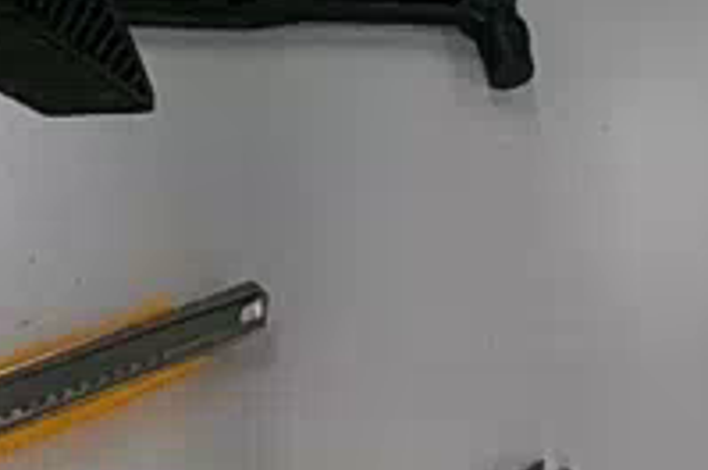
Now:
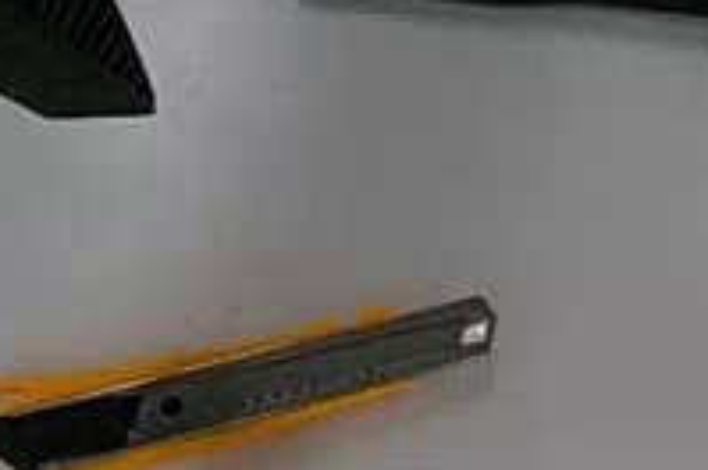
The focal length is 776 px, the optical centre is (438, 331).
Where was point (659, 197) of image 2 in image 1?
[402, 180]
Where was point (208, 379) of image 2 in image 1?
[8, 383]
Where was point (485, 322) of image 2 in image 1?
[259, 300]
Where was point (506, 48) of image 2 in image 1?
[254, 65]
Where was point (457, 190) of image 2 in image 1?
[223, 193]
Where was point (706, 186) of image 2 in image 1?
[440, 167]
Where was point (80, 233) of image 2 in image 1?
out of view
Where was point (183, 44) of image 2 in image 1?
out of view
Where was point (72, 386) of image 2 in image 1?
out of view
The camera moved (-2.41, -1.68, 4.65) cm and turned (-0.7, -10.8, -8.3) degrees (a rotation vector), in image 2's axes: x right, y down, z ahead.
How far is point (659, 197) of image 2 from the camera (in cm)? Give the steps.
Match in image 1: (402, 180)
Lens distortion: small
Without the rotation = (402, 180) rotated by (0.7, 10.8, 8.3) degrees = (572, 175)
Shift in x = 572 - 659 = -87 px
Pixels from centre = 572 - 438 = 134 px
Depth = (focal length * move right - pixels from centre * move ahead) / shift = (776 * (-2.41) - 134 * 4.65) / (-87) = (-1870.16 - 623.1) / (-87) = -2493.26 / (-87) = 28.7 cm
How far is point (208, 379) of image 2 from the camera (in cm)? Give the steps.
Match in image 1: (8, 383)
Lens distortion: small
Without the rotation = (8, 383) rotated by (0.7, 10.8, 8.3) degrees = (181, 322)
Shift in y = 322 - 379 = -57 px
Pixels from centre = 322 - 331 = -9 px
Depth = (focal length * move down - pixels from centre * move ahead) / shift = (776 * (-1.68) - (-9) * 4.65) / (-57) = (-1303.68 - (-41.85)) / (-57) = -1261.83 / (-57) = 22.1 cm
